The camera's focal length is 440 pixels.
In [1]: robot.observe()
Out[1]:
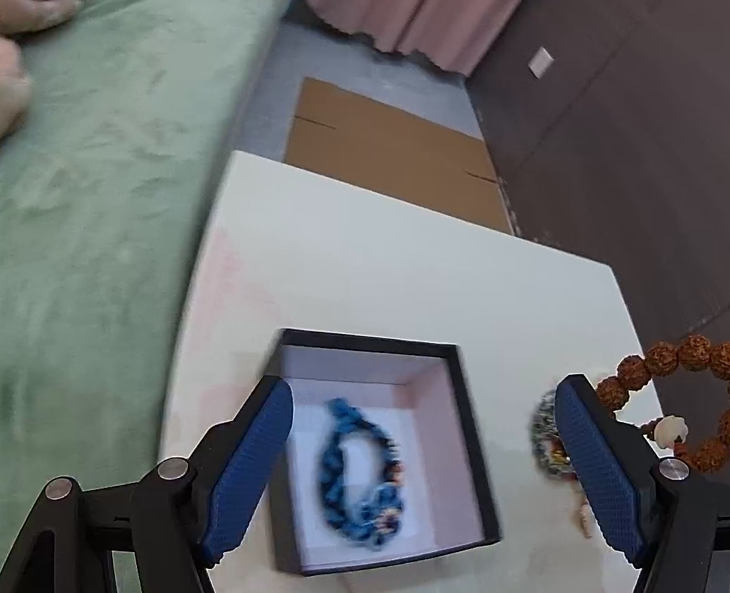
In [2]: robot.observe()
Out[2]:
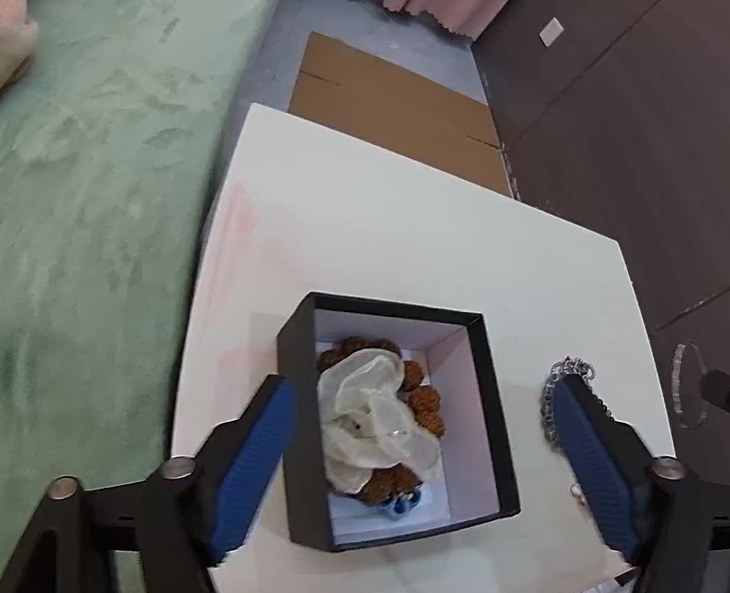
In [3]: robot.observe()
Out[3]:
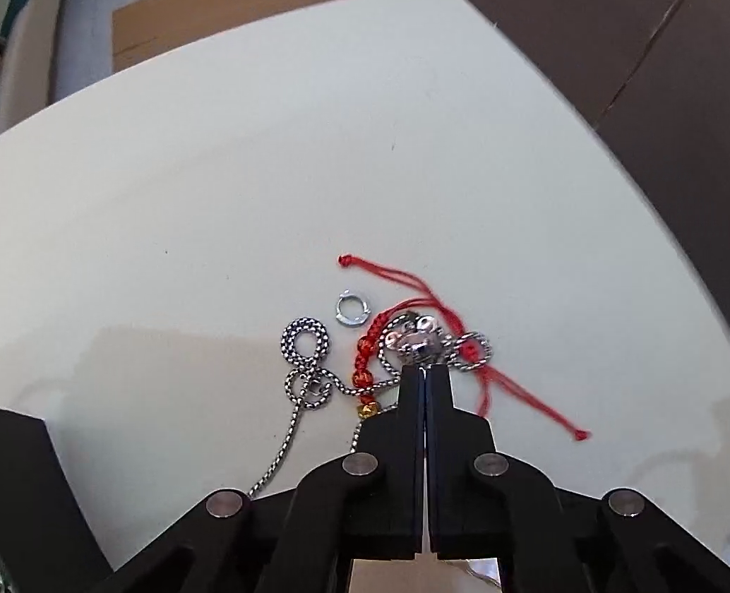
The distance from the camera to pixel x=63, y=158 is 174 millimetres.
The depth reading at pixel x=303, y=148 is 181 millimetres.
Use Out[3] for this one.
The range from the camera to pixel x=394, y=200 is 174 millimetres.
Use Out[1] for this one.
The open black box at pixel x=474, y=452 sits 214 millimetres from the camera.
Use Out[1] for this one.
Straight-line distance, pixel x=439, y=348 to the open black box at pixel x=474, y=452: 62 millimetres.
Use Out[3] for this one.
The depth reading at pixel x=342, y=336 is 154 millimetres.
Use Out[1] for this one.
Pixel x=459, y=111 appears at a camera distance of 1509 millimetres.
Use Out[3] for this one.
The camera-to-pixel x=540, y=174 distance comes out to 182 millimetres.
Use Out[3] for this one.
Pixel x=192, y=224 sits 166 millimetres from the camera.
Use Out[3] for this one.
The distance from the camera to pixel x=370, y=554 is 69 millimetres.
